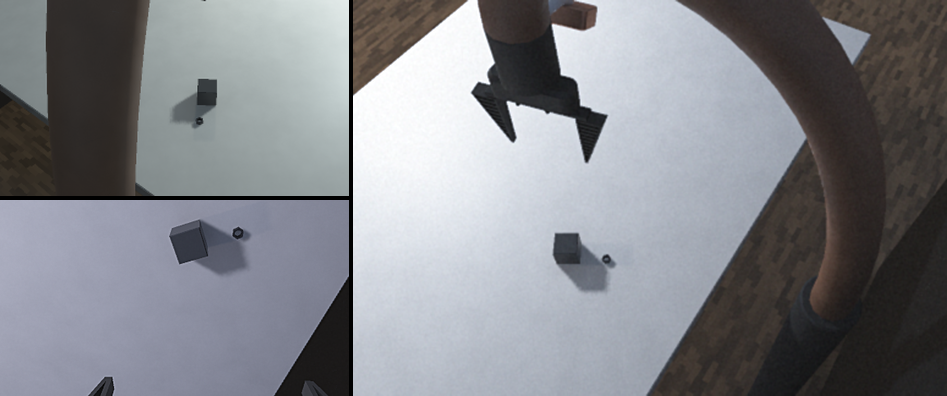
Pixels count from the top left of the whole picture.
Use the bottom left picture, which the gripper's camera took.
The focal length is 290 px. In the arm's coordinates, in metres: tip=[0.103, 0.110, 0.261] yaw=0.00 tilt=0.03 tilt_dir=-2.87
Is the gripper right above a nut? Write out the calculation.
Nut: pixel (237, 236)
Going straight down, the gripper lands at: (204, 229)
Offset right in the image: about 0.042 m
Offset up in the image: about -0.007 m
Image right, in the arm's axes = (cos(yaw), sin(yaw)) = (cos(0.00), sin(0.00)) = (1.000, 0.000)
Image up, in the arm's axes = (-sin(yaw), cos(yaw)) = (0.000, 1.000)
Move = offset right * image right + offset up * image up = 0.042 * (1.000, 0.000) + (-0.007) * (0.000, 1.000) = (0.042, -0.007) m
Goal = tip + move = (0.103, 0.110) + (0.042, -0.007) = (0.145, 0.103) m
Distance to move = sqrt(0.042^2 + (-0.007)^2) = 0.043 m
Lined up (within 0.02 m)? 0.043 >= 0.02, so no
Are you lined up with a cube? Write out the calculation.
Cube: pixel (189, 242)
Going straight down, the gripper lands at: (204, 229)
Offset right in the image: about -0.019 m
Offset up in the image: about -0.005 m
Image right, in the arm's axes = (cos(yaw), sin(yaw)) = (cos(0.00), sin(0.00)) = (1.000, 0.000)
Image up, in the arm's axes = (-sin(yaw), cos(yaw)) = (0.000, 1.000)
Move = offset right * image right + offset up * image up = -0.019 * (1.000, 0.000) + (-0.005) * (0.000, 1.000) = (-0.019, -0.005) m
Goal = tip + move = (0.103, 0.110) + (-0.019, -0.005) = (0.084, 0.105) m
Distance to move = sqrt((-0.019)^2 + (-0.005)^2) = 0.01965 m
Lined up (within 0.02 m)? 0.01965 < 0.02, so yes
